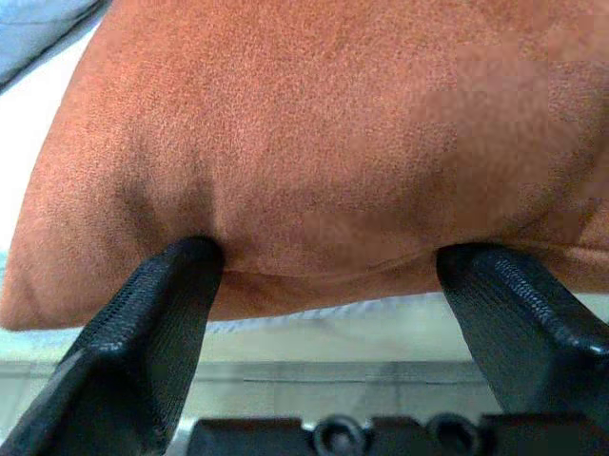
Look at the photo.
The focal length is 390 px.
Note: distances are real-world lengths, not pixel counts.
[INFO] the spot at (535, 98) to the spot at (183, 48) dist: 8.1 cm
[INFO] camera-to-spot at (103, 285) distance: 10.4 cm
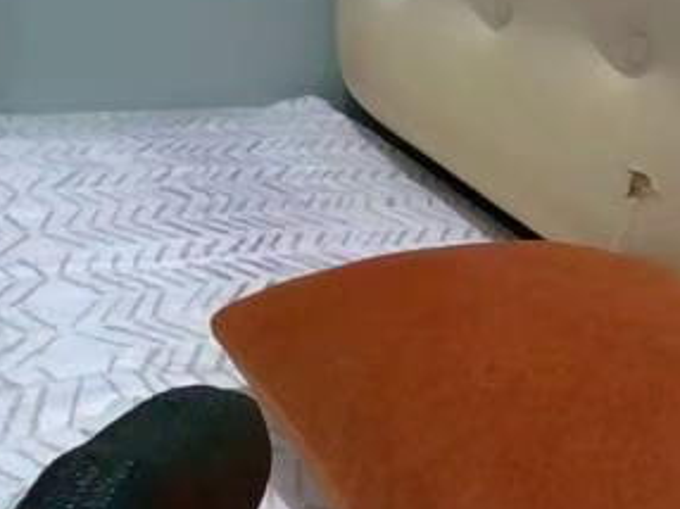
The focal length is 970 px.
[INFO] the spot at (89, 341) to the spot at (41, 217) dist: 18.6 cm
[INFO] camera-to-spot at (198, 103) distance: 98.1 cm
